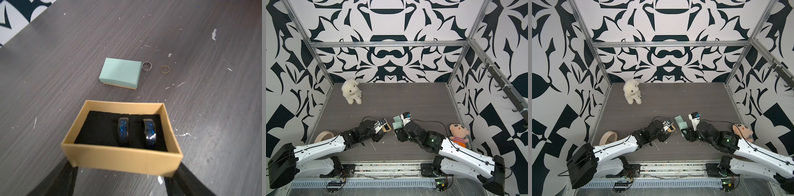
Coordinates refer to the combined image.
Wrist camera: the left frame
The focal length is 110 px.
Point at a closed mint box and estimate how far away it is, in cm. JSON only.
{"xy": [119, 71], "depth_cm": 22.6}
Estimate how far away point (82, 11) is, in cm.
38.9
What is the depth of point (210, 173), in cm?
16.1
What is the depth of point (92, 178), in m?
0.185
